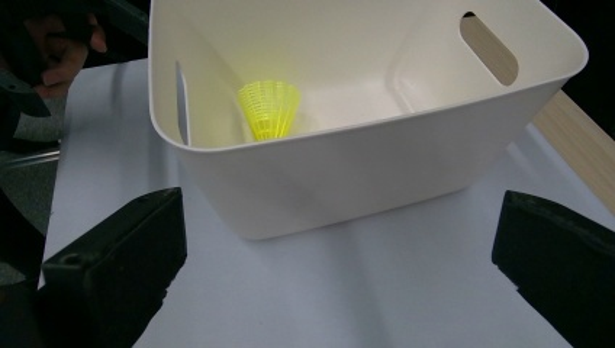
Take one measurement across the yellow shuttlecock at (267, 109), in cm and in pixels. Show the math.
Actual size ≈ 5.5 cm
Endpoints: (243, 113), (297, 105)
Size in the image = √((297 - 243)² + (113 - 105)²) = 55 px
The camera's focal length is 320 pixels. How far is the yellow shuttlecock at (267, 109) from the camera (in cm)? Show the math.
Distance from the camera = focal length · actual size / size in the image = 320 · 5.5 / 55 = 32.0 cm
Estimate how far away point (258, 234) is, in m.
0.261
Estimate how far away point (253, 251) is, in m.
0.276
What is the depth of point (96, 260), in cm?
5.5
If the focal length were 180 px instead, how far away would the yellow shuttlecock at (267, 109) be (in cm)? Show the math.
Distance from the camera = focal length · actual size / size in the image = 180 · 5.5 / 55 = 18.0 cm
